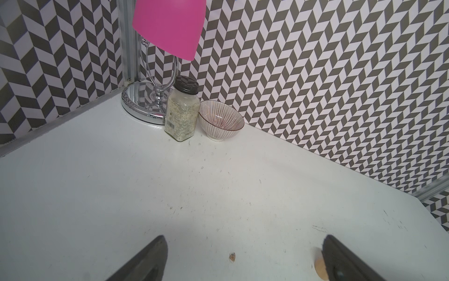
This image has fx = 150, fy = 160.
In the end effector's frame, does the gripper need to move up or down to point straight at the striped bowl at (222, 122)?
down

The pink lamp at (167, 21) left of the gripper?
Yes

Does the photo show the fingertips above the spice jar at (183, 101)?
No

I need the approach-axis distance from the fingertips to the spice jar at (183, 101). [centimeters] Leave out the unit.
23.8

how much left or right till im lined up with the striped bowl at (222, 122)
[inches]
left by 1.8

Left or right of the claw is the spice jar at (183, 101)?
left

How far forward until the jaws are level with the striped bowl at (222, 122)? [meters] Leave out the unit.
0.353

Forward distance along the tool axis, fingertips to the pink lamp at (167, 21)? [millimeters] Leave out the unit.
173

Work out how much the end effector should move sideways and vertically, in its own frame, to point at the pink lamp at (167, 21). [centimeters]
left by 8.5, up by 13.6

